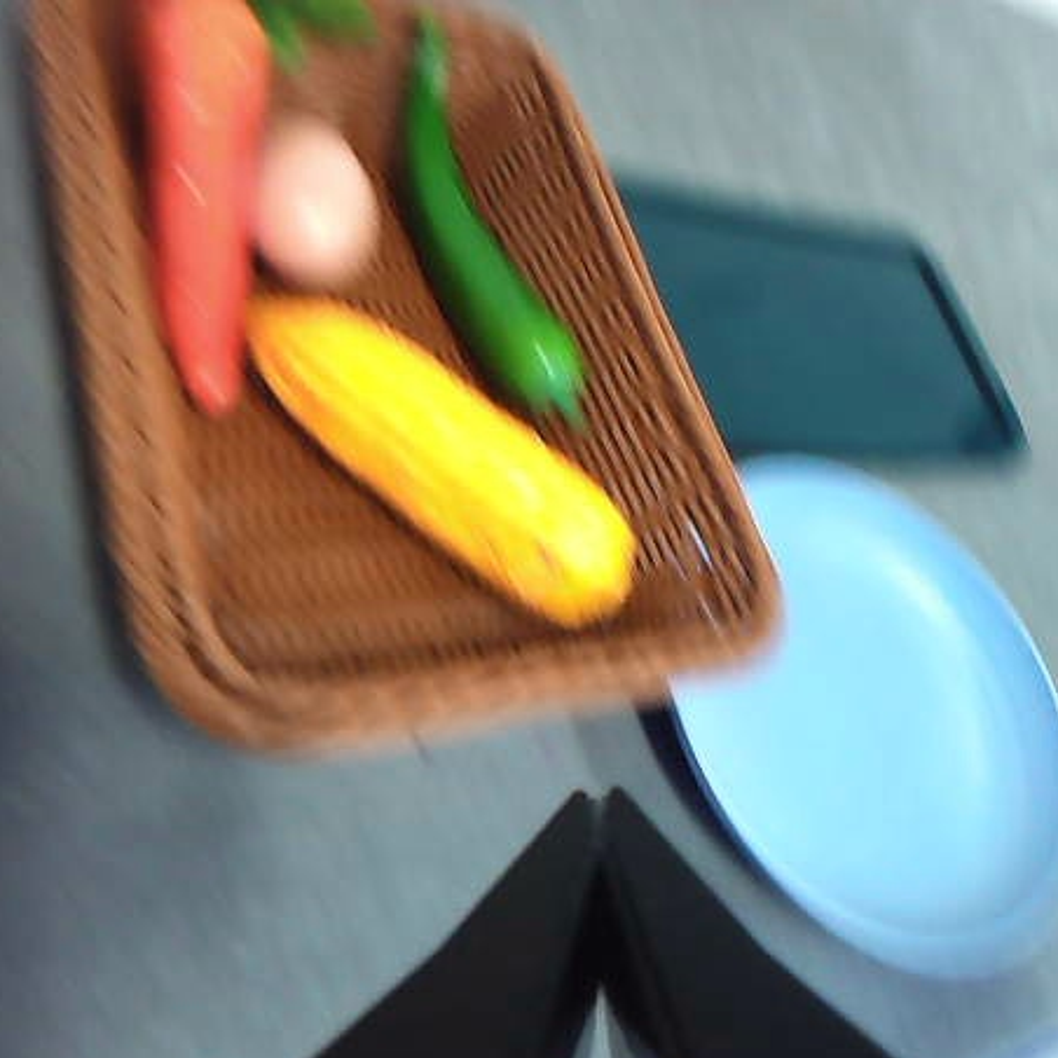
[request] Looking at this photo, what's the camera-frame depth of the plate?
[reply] 44.3 centimeters.
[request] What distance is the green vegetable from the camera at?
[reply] I'd estimate 38.9 centimeters.
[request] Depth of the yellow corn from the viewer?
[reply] 31.7 centimeters from the camera.
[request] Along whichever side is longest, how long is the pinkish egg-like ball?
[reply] Probably 5.6 centimeters.
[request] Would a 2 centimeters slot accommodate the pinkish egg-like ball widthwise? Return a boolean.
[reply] False
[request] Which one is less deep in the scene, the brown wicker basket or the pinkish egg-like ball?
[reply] The brown wicker basket, by the look of it.
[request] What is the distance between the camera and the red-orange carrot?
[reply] I'd say 33.3 centimeters.
